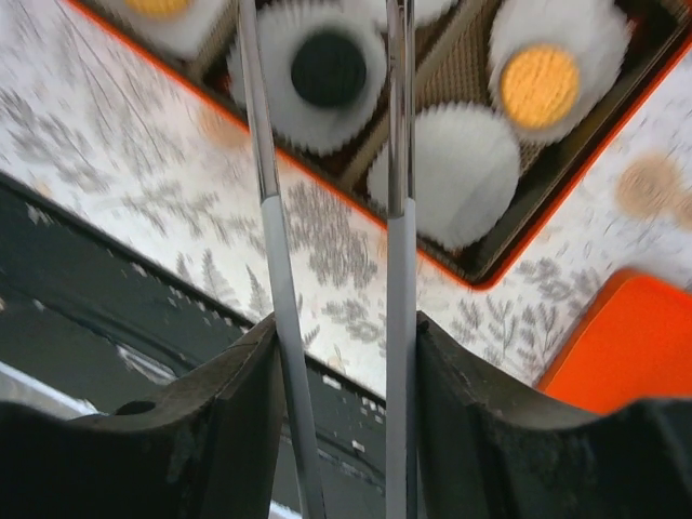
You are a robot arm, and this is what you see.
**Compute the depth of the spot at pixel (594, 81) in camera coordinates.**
about 0.284 m

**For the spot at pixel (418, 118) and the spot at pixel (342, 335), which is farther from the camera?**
the spot at pixel (342, 335)

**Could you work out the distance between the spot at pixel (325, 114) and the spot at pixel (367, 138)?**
about 0.030 m

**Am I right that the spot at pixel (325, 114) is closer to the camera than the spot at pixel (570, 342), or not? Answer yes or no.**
yes

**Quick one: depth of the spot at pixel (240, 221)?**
about 0.325 m

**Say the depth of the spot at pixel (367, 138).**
about 0.292 m

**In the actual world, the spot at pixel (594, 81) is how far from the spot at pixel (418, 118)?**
about 0.109 m

